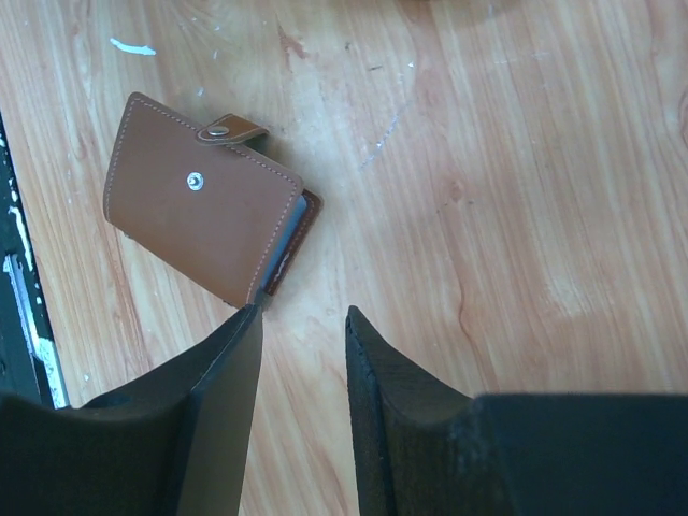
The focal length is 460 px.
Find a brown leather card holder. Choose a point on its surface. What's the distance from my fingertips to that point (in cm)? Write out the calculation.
Where the fingertips would meet: pixel (300, 316), depth ≈ 14.9 cm
Brown leather card holder: pixel (216, 209), depth ≈ 22.1 cm
Ahead = object depth - fingertip depth = 22.1 - 14.9 = 7.2 cm
Right of the fingertips ≈ -4.3 cm
Down from the fingertips ≈ -4.2 cm
Straight-line distance = √(ahead² + right² + down²) = √(7.2² + (-4.3)² + (-4.2)²) = 9.4 cm
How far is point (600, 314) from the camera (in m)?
0.20
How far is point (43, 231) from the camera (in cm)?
29.5
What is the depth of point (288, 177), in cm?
20.6
